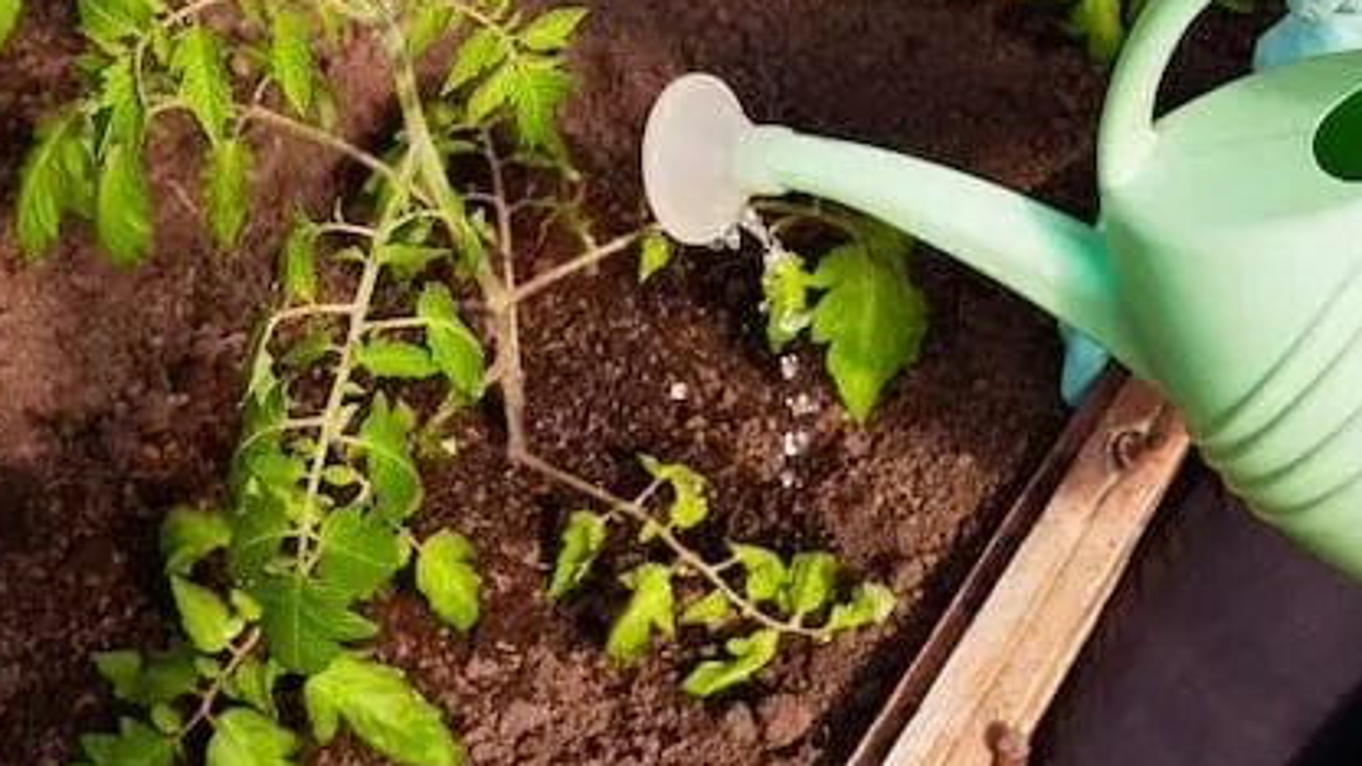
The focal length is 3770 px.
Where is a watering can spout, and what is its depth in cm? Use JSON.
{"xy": [885, 191], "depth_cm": 123.5}
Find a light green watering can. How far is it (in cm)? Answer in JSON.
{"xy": [1343, 279], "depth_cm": 112.7}
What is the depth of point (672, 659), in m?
1.529
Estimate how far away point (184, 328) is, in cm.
157.2
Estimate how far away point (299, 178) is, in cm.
160.7
